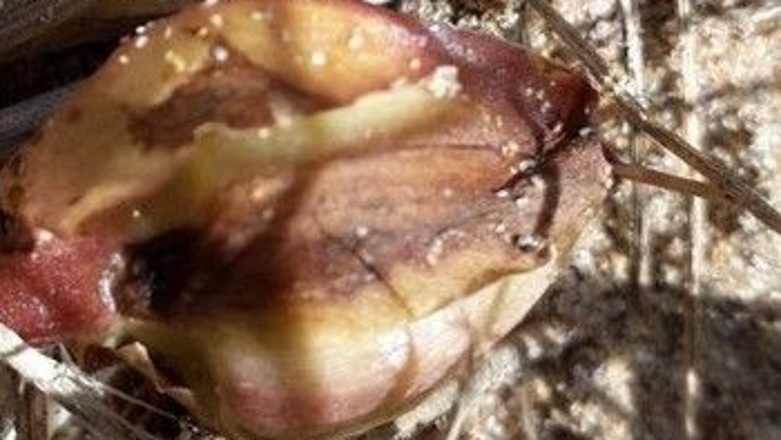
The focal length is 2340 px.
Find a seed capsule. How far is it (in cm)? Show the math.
Position in the image: (313, 202)
Edges: (14, 215), (603, 188)
Size in pixels = √((603 - 14)² + (215 - 188)²) = 590 px
True size ≈ 1.8 cm
Distance = focal length · true size / size in pixels = 2340 · 1.8 / 590 = 7.1 cm
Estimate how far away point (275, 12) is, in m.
0.073
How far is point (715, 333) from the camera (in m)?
0.086
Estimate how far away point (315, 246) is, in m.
0.070
